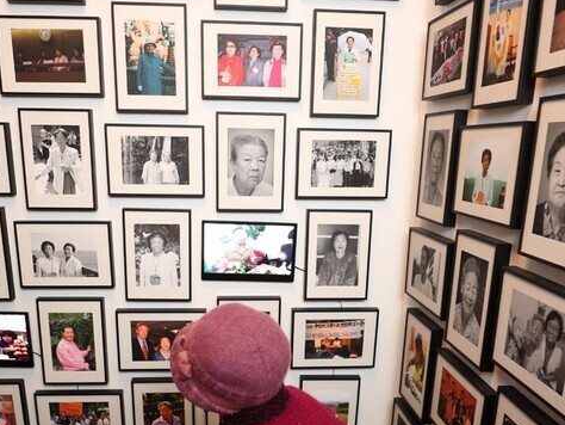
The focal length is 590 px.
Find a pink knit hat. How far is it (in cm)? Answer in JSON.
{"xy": [230, 358], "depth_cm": 106.4}
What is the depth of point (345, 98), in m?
1.67
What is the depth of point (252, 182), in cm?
171.1
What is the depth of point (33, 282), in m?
1.74
